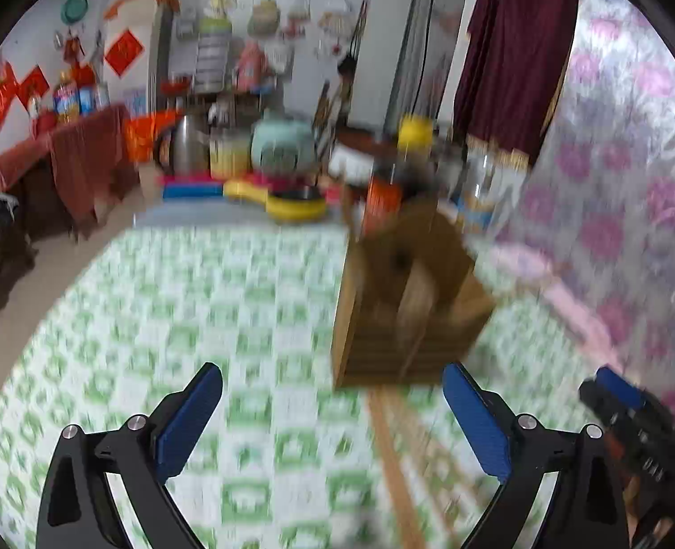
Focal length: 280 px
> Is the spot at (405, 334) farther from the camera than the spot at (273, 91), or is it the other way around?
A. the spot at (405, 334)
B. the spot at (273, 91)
B. the spot at (273, 91)
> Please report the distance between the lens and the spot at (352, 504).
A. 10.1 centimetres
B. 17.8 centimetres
B. 17.8 centimetres
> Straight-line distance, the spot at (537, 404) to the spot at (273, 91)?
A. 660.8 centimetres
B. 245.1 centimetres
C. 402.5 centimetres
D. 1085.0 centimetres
B. 245.1 centimetres
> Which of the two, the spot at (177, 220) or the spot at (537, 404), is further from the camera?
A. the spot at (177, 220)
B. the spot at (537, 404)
A. the spot at (177, 220)
